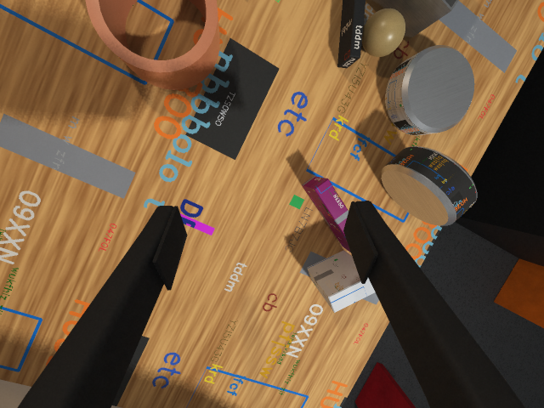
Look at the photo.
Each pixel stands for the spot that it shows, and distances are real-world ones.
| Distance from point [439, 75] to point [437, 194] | 12.6 centimetres |
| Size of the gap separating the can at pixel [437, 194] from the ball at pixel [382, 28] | 9.5 centimetres |
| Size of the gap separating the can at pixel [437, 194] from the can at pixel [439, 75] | 2.3 centimetres |
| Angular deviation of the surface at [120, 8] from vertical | 0 degrees |
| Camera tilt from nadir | 14 degrees |
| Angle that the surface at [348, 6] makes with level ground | 90 degrees |
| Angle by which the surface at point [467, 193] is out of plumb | 81 degrees |
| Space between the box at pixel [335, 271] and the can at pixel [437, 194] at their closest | 8.4 centimetres |
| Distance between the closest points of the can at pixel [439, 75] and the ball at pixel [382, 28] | 1.8 centimetres |
